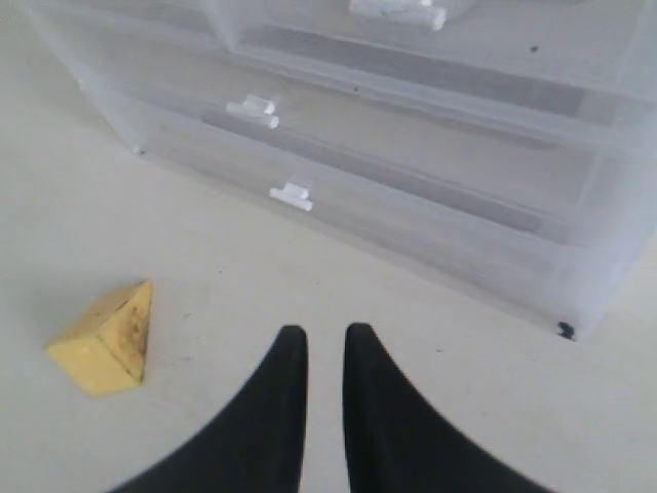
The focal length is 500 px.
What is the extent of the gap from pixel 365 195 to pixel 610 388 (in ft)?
0.502

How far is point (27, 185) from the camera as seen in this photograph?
42.9 centimetres

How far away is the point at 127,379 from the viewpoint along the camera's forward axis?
29.5 centimetres

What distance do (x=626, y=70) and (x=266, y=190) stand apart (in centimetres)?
24.2

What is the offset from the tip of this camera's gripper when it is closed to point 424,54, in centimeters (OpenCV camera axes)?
(3.4, -9.1, 5.7)

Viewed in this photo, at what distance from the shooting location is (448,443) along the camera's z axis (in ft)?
0.232

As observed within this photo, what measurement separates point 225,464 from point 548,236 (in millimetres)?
190

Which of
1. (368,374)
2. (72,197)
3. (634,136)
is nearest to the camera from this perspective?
(368,374)

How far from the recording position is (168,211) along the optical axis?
37.6cm

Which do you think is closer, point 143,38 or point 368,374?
point 368,374

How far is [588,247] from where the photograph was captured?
0.210 m

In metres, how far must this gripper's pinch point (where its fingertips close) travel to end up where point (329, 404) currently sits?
0.167

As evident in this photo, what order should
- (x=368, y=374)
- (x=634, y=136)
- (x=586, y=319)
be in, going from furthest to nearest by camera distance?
(x=586, y=319) → (x=634, y=136) → (x=368, y=374)

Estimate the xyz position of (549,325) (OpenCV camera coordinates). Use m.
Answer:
(0.118, 0.054, 0.270)

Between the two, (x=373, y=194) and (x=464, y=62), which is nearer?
(x=464, y=62)

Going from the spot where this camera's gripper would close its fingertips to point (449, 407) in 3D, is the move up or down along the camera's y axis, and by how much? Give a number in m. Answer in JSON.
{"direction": "down", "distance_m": 0.062}

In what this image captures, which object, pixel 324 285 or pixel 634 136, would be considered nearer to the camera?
pixel 634 136

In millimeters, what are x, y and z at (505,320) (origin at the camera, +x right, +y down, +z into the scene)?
(97, 53, 276)

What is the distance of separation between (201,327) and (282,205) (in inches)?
3.85

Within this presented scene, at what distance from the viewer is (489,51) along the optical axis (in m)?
0.165

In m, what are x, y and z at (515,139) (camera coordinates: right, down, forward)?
(0.070, -0.031, 0.189)

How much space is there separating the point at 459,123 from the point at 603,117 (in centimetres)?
5.3

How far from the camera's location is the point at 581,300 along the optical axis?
0.804 ft

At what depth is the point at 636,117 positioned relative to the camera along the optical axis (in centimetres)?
15.1

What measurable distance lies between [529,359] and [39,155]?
1.379ft

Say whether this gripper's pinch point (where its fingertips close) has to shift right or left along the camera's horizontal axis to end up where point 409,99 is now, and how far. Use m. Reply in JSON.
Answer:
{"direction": "right", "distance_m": 0.031}

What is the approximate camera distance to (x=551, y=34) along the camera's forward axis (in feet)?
0.489
